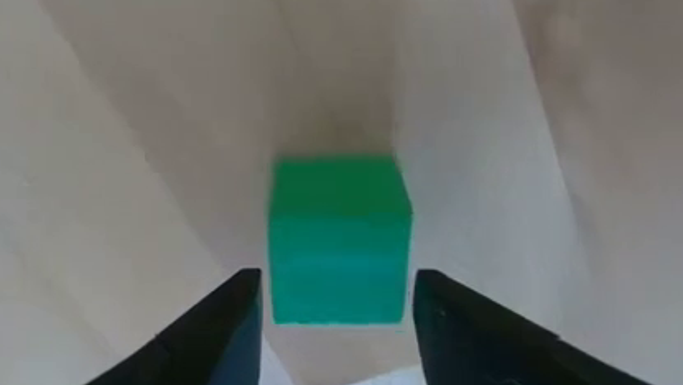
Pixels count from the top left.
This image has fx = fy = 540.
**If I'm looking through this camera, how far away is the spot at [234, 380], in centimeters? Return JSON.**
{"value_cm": 7}

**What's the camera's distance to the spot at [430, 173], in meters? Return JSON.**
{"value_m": 0.14}

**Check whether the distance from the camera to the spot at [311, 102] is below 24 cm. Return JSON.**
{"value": true}

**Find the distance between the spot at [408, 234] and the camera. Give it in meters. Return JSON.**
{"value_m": 0.11}

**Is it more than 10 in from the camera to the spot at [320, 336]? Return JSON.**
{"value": false}

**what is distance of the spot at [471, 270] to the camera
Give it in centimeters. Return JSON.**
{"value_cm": 16}

